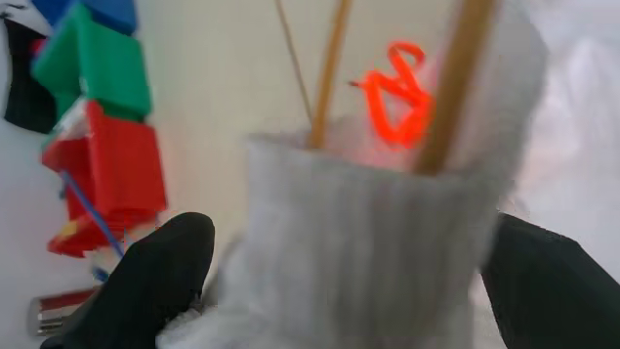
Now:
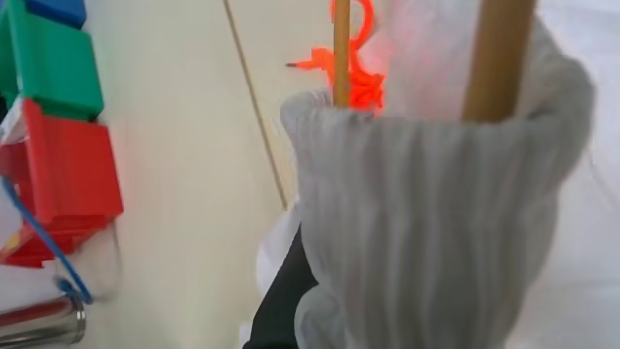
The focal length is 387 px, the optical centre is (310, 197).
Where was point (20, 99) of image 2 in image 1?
[83, 100]
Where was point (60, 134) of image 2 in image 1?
[116, 133]
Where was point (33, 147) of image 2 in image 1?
[96, 143]
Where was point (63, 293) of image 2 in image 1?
[98, 283]
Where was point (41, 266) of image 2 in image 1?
[82, 256]
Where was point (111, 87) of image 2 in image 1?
[161, 92]
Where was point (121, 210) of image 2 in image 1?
[165, 206]
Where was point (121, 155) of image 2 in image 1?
[169, 155]
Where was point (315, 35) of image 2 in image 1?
[373, 60]
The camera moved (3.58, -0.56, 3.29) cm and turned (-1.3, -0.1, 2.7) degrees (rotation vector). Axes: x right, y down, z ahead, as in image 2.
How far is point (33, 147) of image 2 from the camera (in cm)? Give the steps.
Same point in image 1: (96, 143)
Lens distortion: small
Corrected for the turn = (96, 143) rotated by (1.3, 0.1, -2.7) degrees = (94, 144)
Disparity in x = 94 − 33 = 61 px
Pixels from centre = 94 − 310 = -216 px
Depth = (focal length × move right − pixels from centre × move ahead) ÷ disparity = (387 × 3.58 − (-216) × 3.29) ÷ 61 = (1385.46 − (-710.64)) ÷ 61 = 2096.1 ÷ 61 = 34.4 cm
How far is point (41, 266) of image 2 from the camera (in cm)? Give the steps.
Same point in image 1: (82, 256)
Lens distortion: small
Corrected for the turn = (82, 256) rotated by (1.3, 0.1, -2.7) degrees = (87, 258)
Disparity in x = 87 − 41 = 46 px
Pixels from centre = 87 − 310 = -223 px
Depth = (focal length × move right − pixels from centre × move ahead) ÷ disparity = (387 × 3.58 − (-223) × 3.29) ÷ 46 = (1385.46 − (-733.67)) ÷ 46 = 2119.13 ÷ 46 = 46.1 cm
